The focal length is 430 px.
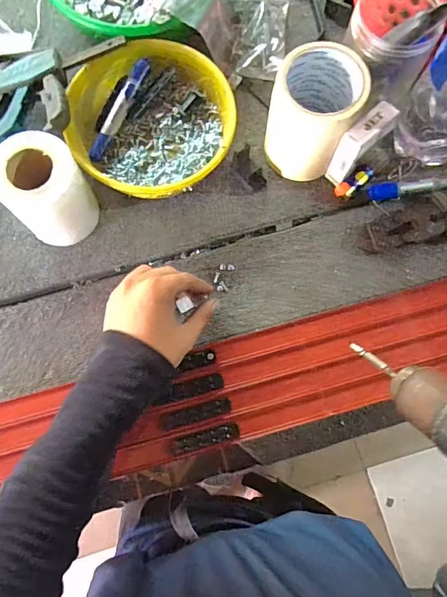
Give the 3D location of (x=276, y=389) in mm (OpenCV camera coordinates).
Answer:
(60, 104, 490)

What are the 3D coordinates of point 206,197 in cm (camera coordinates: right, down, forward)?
(-2.1, -12.6, 54.3)

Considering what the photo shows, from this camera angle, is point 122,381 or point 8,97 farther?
point 8,97

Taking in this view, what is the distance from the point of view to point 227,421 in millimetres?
474

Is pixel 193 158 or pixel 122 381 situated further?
pixel 193 158

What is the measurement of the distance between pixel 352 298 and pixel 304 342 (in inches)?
3.16

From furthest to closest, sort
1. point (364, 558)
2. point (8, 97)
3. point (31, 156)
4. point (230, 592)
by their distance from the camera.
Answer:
1. point (8, 97)
2. point (31, 156)
3. point (364, 558)
4. point (230, 592)

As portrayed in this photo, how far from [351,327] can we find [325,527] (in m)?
0.21

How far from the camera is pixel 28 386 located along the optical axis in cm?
49.0

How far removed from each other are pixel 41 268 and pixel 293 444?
0.36m

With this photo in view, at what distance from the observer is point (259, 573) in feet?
1.06

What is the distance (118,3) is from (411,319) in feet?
1.68

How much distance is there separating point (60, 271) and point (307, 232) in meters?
0.30

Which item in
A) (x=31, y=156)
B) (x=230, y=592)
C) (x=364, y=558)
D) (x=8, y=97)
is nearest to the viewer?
(x=230, y=592)

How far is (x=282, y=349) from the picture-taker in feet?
1.65

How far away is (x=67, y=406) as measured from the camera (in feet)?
1.25

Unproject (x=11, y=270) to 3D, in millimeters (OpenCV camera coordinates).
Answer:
(-253, -33, 515)

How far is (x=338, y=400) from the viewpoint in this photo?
0.48 metres

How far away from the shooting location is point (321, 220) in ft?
1.77

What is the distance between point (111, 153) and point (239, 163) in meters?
0.16

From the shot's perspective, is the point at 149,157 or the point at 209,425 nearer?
the point at 209,425

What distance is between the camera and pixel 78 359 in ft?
1.64

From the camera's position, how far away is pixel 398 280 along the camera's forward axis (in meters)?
0.52
